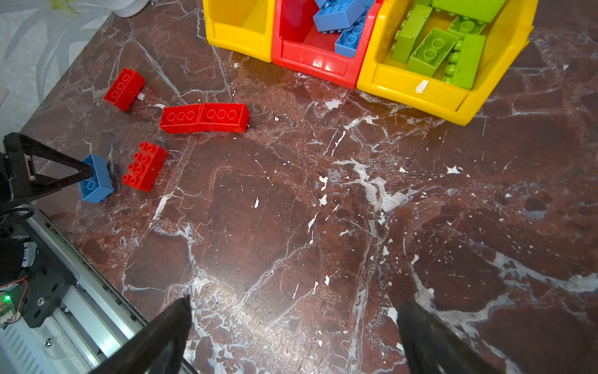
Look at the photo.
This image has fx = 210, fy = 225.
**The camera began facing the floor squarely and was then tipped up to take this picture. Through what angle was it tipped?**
Approx. 20 degrees.

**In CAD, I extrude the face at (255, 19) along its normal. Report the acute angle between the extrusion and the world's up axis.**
Approx. 3 degrees.

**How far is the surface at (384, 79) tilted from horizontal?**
Approx. 45 degrees.

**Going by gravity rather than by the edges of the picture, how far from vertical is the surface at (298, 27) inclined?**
Approx. 1 degree.

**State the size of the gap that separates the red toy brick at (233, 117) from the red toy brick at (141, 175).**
Approx. 0.068 meters.

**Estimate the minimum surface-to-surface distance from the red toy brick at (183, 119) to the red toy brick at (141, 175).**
Approx. 0.024 meters.

